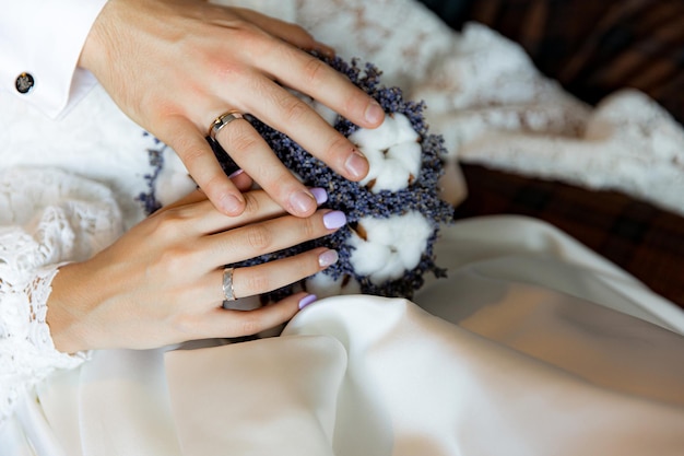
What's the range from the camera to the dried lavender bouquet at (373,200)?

63.3 centimetres

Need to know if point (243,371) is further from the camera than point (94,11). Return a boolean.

False

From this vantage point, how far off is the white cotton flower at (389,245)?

64.5 centimetres

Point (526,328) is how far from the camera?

65.8 centimetres

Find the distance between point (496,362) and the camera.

58.9 centimetres

